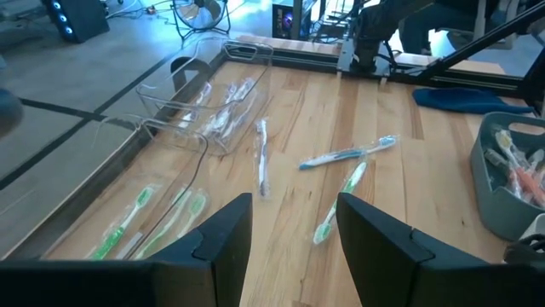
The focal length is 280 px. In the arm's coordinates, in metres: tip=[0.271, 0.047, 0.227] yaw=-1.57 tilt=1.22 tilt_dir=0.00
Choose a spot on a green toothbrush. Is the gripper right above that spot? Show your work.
Green toothbrush: at (180, 199)
Where the gripper would land: below the picture
Offset right in the picture ≈ -0.151 m
Offset up in the picture ≈ 0.196 m
Picture right, in the arm's axes = (cos(yaw), sin(yaw)) = (cos(-1.57), sin(-1.57)) = (0.001, -1.000)
Picture up, in the arm's axes = (-sin(yaw), cos(yaw)) = (1.000, 0.001)
Move = offset right × picture right + offset up × picture up = -0.151 × (0.001, -1.000) + 0.196 × (1.000, 0.001) = (0.196, 0.151) m
Target = tip + move = (0.271, 0.047) + (0.196, 0.151) = (0.467, 0.198) m
Distance to move = √(0.196² + 0.151²) = 0.247 m
Lined up (within 0.02 m)? 0.247 ≥ 0.02, so no
